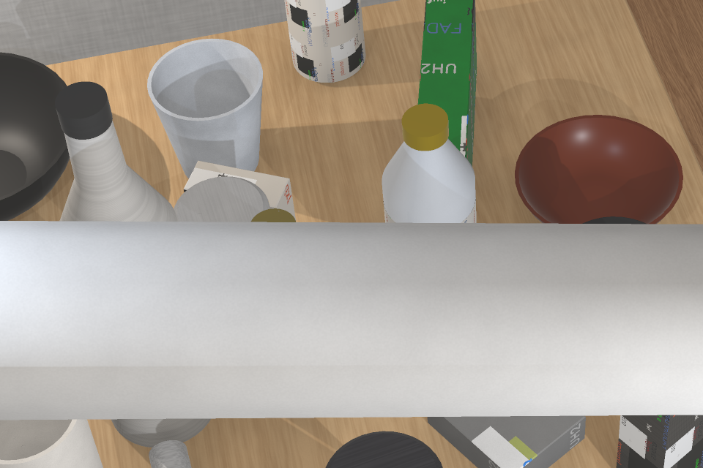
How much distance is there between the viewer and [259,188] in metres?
1.176

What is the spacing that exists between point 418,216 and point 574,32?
1.155ft

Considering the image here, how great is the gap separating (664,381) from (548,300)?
0.048 meters

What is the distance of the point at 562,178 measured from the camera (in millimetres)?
1314

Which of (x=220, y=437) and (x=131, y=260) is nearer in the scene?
(x=131, y=260)

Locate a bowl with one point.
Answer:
(598,172)

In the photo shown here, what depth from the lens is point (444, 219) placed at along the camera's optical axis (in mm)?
1141

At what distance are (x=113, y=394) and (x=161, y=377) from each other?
17 mm

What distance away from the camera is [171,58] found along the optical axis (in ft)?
4.312

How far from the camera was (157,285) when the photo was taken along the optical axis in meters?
0.540

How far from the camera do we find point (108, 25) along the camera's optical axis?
150.5cm

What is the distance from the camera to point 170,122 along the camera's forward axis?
1279 mm

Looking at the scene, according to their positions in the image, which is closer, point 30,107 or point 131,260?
point 131,260

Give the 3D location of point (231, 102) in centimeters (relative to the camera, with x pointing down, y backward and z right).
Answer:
(-10.3, -135.2, -9.4)

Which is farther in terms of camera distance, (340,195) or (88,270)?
(340,195)

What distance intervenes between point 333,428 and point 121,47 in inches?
19.27

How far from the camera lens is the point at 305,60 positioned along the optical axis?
138.5 centimetres

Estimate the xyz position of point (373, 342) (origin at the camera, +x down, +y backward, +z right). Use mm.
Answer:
(34, -546, 7)
